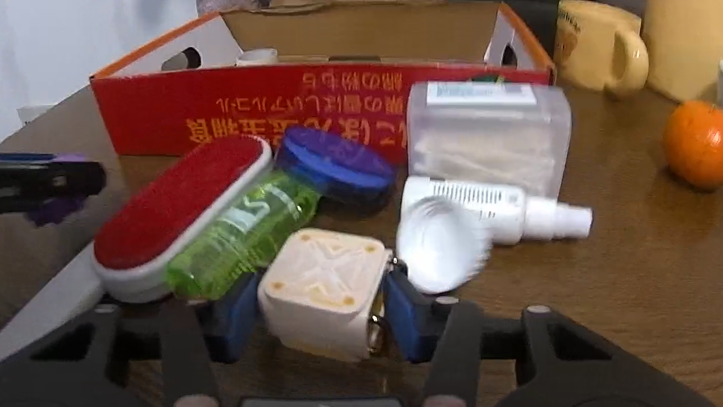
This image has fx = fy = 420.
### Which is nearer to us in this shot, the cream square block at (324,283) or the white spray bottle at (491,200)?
the cream square block

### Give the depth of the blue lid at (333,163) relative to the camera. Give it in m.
about 0.202 meters

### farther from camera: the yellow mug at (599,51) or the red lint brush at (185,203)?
the yellow mug

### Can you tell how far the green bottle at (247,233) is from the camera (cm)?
about 18.2 centimeters

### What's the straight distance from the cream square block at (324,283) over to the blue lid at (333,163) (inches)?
about 3.2 inches

